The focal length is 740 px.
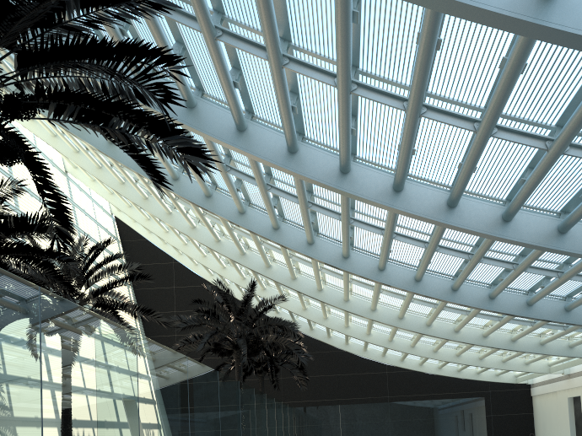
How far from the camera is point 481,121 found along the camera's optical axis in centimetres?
952

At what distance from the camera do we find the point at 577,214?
11375mm

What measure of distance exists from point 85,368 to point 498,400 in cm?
3156

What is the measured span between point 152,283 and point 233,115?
26.8 metres

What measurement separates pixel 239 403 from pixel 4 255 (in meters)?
6.33

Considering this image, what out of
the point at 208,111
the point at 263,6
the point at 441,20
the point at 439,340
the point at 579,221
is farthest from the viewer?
the point at 439,340

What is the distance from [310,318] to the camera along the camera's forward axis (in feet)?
100

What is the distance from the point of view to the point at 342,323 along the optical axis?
1195 inches

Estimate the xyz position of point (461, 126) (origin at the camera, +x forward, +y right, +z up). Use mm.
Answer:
(9842, 2221, 1164)

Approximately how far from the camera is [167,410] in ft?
33.4

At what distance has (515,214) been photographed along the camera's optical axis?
12.1 meters

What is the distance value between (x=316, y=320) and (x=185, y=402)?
1933cm

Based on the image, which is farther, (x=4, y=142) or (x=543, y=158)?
(x=543, y=158)

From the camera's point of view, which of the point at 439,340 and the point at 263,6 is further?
the point at 439,340

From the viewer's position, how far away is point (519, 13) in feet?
22.1

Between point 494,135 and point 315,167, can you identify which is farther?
point 315,167

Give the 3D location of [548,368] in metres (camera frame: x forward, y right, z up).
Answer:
(29.17, 10.62, -6.04)

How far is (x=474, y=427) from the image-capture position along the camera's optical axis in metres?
33.7

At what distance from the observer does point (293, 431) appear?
32577 mm

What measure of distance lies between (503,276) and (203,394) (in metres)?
7.77

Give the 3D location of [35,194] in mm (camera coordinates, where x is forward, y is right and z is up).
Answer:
(28051, -9202, 738)

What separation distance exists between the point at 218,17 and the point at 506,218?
5511 millimetres

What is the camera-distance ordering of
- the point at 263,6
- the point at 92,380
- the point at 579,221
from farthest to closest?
the point at 579,221 > the point at 263,6 > the point at 92,380
